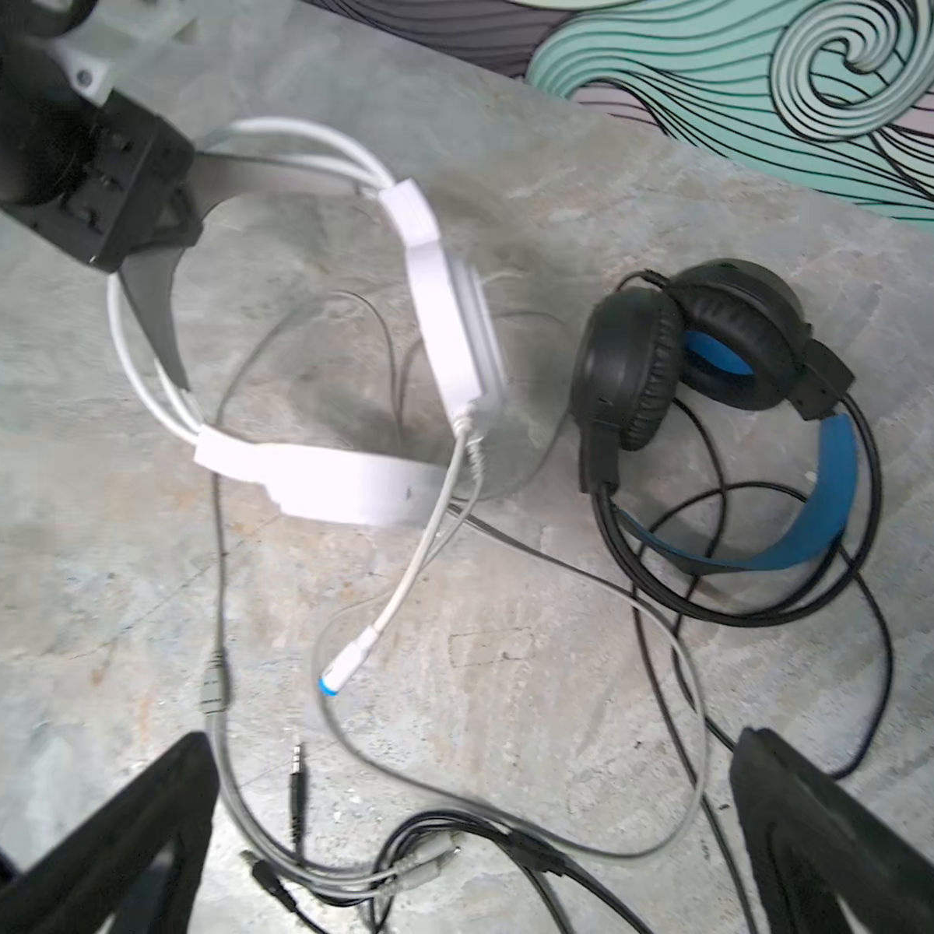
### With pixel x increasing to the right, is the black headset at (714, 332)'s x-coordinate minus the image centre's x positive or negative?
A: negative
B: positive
B

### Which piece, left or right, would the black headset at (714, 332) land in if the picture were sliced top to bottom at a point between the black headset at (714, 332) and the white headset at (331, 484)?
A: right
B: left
A

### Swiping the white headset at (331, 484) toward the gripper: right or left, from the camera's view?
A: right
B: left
A

